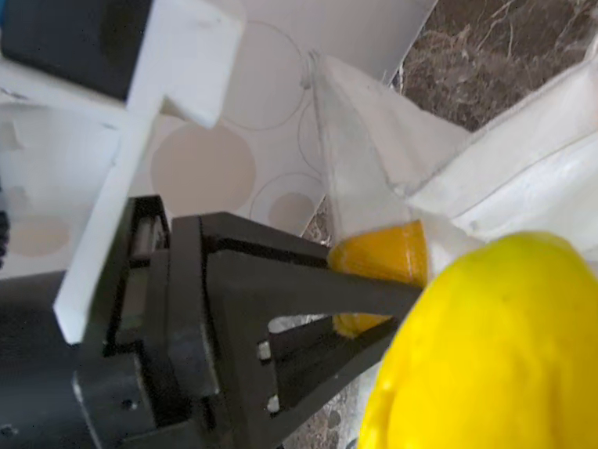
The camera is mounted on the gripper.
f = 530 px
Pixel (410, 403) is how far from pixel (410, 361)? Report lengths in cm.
about 0.6 cm
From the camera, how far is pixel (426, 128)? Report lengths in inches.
about 8.7 in
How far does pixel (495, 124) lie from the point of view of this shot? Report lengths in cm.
about 15.2 cm
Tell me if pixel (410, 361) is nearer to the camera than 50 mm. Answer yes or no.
no
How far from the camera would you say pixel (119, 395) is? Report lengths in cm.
about 14.1 cm
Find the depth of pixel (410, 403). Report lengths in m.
about 0.069 m
